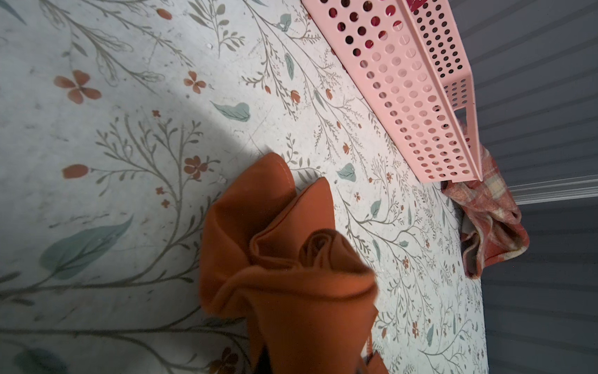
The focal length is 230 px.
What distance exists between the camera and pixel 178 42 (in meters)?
0.140

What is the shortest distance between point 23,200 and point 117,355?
0.068 meters

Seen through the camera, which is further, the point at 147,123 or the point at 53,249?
the point at 147,123

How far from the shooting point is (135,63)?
0.401 feet

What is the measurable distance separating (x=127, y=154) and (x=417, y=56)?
0.258 m

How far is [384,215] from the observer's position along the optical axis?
28.4cm

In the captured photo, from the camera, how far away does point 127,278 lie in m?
0.106

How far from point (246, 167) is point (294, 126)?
2.42 inches

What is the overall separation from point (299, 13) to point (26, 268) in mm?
254

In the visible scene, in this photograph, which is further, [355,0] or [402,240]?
[402,240]

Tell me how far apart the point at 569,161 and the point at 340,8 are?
0.674 meters

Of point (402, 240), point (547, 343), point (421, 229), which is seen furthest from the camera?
point (547, 343)

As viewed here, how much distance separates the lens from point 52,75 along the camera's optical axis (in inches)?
3.93

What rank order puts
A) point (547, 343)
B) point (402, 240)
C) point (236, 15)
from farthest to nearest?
point (547, 343) > point (402, 240) > point (236, 15)

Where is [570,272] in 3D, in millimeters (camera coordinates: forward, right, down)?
(509, 600, 176)

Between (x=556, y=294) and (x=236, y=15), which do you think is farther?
(x=556, y=294)

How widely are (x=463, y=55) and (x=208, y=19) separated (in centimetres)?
45.5

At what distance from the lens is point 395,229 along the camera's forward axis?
296 mm

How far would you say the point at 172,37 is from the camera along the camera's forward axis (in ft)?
0.453

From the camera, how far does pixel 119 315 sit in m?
0.102

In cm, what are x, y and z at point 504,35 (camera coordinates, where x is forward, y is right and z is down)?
(39.3, 35.2, -24.3)

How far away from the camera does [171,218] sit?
0.402 ft

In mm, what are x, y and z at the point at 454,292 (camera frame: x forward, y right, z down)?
(415, 278, 176)
